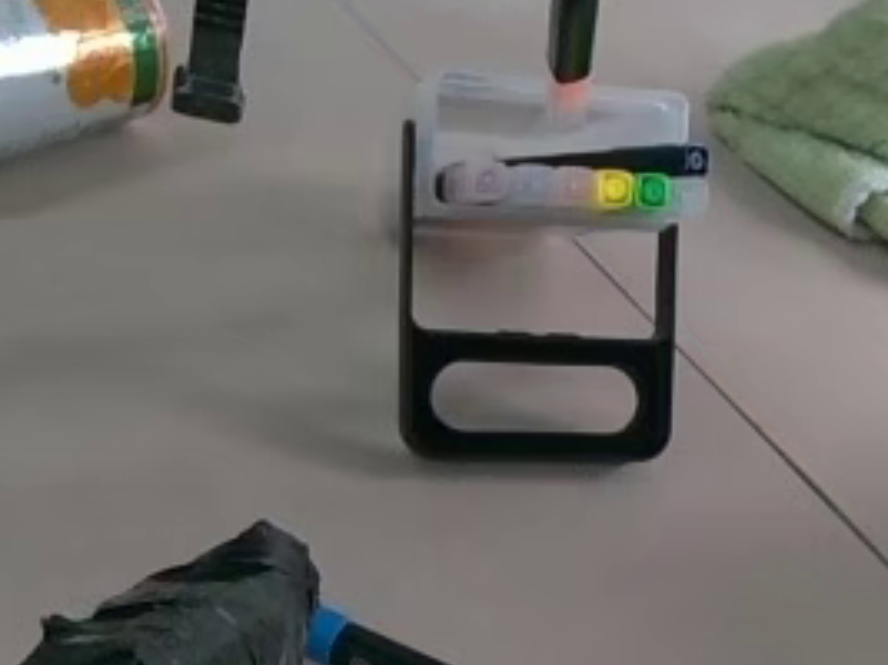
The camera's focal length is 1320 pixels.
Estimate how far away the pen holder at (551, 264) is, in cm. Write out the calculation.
Physical size ≈ 8.8 cm
Opposite edges: (544, 459), (557, 113)
Size in the image = √((557 − 544)² + (459 − 113)²) = 346 px
Distance = focal length × physical size / size in the image = 1320 × 8.8 / 346 = 33.6 cm
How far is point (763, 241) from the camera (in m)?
0.481
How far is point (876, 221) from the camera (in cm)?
48.3
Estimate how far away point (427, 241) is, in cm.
42.0
